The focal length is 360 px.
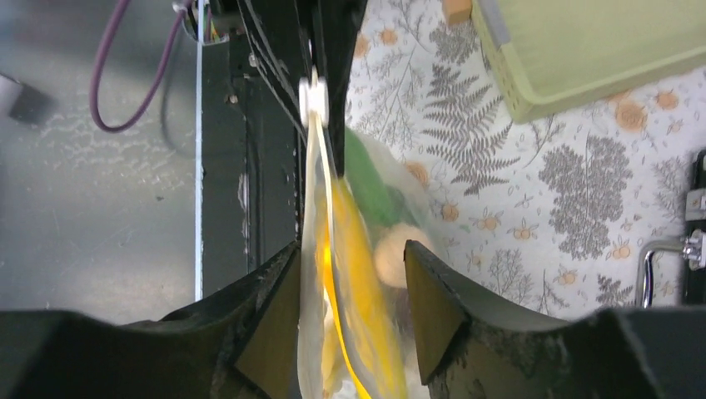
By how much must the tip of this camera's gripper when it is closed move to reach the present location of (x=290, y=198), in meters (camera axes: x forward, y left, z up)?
(0.272, 0.076, 0.025)

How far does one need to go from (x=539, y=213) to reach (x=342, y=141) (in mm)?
289

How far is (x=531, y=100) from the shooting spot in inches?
12.20

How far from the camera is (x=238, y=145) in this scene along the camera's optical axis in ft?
1.436

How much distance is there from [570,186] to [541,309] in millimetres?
132

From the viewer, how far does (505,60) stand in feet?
1.046

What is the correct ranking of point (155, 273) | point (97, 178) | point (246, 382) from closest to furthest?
point (246, 382), point (155, 273), point (97, 178)

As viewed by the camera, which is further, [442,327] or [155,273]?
[155,273]

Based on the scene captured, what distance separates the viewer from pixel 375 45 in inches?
16.91

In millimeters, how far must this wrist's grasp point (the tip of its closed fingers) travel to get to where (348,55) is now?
81

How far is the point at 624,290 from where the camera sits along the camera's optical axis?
35.6 centimetres

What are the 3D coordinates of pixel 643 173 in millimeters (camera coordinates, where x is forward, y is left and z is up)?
(366, -296, 31)

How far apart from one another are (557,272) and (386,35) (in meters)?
0.327

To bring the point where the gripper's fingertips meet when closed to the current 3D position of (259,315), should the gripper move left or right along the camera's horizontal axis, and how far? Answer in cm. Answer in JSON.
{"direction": "left", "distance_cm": 2.2}

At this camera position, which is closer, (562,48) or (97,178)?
(562,48)

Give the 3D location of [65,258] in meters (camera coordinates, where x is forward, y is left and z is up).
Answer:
(0.460, 0.376, -0.071)

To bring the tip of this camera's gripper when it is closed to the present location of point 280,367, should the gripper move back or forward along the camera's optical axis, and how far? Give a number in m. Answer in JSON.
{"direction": "back", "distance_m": 0.042}

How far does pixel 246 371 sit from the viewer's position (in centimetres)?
7.4

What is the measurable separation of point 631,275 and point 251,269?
403mm

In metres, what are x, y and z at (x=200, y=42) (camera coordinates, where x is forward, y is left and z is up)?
(0.468, 0.205, 0.211)

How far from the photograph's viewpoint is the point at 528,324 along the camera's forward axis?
67 mm

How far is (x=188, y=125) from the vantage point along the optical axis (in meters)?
0.454

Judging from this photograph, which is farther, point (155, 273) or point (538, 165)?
point (155, 273)

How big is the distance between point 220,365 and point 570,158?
1.351 ft

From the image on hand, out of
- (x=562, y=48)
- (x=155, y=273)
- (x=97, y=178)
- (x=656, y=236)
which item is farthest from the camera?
(x=97, y=178)

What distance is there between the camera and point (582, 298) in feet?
1.186

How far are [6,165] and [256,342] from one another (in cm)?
62.5
